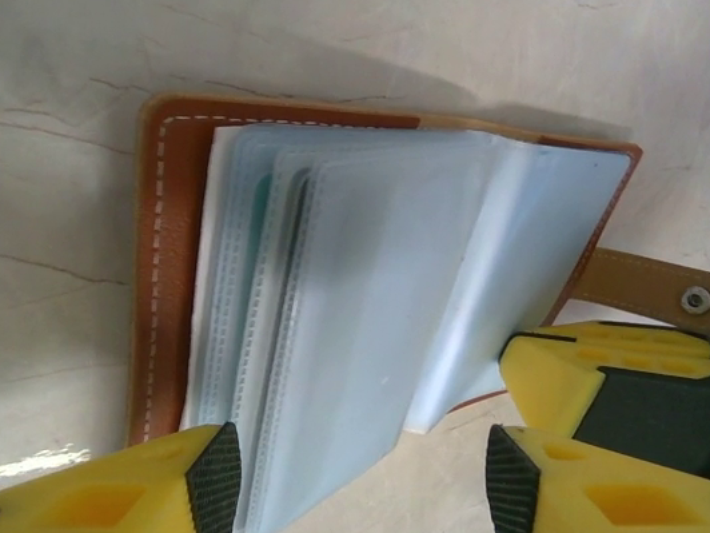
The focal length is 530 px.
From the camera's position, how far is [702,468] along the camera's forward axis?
145 mm

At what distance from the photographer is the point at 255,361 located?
0.103 m

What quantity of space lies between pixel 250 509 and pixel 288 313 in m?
0.052

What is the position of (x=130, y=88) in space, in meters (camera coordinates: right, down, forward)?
(-0.035, -0.028, 0.081)

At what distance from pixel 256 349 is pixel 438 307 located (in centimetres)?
5.5

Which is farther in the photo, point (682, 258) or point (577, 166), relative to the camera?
point (682, 258)

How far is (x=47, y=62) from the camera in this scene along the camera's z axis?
74 mm

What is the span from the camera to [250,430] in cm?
11.0

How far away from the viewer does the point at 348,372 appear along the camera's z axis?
0.119 metres

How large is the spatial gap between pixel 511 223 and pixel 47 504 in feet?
0.382

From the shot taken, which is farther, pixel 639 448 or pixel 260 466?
pixel 639 448

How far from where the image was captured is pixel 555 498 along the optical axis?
0.212 ft

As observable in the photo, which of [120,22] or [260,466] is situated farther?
[260,466]

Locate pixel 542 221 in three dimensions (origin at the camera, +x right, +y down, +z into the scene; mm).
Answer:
(54, -13, 150)

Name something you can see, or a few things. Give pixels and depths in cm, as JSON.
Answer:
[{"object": "teal strip", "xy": [262, 206], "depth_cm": 9.0}, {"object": "metal snap", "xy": [697, 298], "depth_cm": 17.6}]

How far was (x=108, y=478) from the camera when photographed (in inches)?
2.80

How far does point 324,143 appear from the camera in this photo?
0.091 meters

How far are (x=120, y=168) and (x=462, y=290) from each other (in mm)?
91
